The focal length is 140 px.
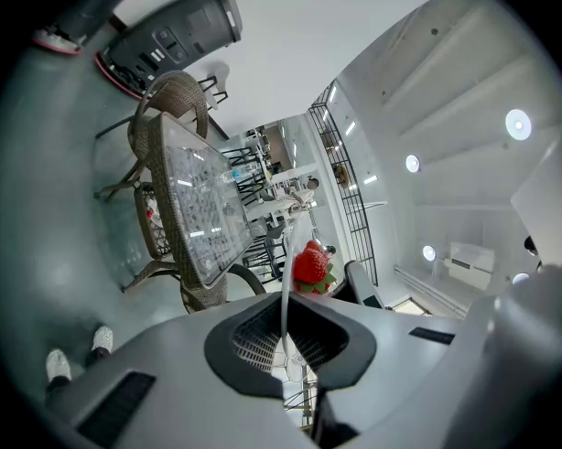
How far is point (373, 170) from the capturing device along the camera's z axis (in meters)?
4.95

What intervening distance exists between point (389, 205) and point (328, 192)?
9.193ft

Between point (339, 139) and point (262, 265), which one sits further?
point (339, 139)

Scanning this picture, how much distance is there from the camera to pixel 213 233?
0.50 metres

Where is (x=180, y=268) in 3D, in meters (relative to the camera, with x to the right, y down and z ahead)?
(-0.278, 0.122, 0.326)

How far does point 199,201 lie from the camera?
1.501 feet

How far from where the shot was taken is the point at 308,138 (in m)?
4.16

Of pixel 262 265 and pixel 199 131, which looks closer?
pixel 199 131

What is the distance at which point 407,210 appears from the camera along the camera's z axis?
13.088ft

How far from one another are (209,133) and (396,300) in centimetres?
692.6

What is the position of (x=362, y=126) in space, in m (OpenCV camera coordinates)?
(3.155, -3.810, 4.212)

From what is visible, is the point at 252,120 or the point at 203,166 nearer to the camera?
the point at 203,166

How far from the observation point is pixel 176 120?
0.37 m

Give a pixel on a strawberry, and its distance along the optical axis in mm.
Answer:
(309,266), 120 mm

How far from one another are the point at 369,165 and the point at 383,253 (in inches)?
148.32

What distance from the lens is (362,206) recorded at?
438.9cm

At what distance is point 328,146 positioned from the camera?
14.507ft

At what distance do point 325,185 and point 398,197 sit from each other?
299.5 cm
